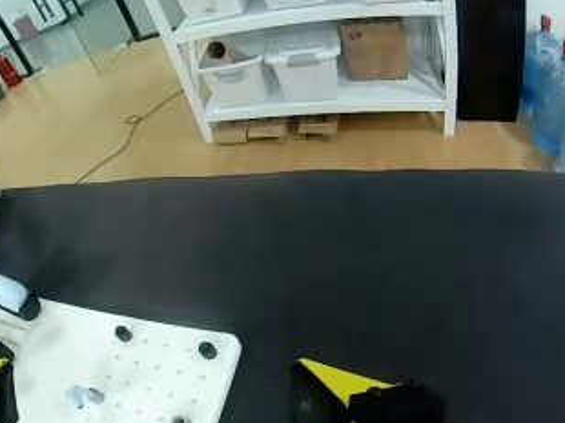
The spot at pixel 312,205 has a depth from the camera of 38.0 centimeters.
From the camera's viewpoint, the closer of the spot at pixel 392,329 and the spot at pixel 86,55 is the spot at pixel 392,329.
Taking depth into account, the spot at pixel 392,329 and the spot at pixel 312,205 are 14.9 centimeters apart.
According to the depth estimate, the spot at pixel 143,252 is 37.2 centimeters from the camera.
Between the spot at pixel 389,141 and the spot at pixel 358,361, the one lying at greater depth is the spot at pixel 389,141.
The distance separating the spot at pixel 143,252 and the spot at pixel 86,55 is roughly 377.6 centimeters.
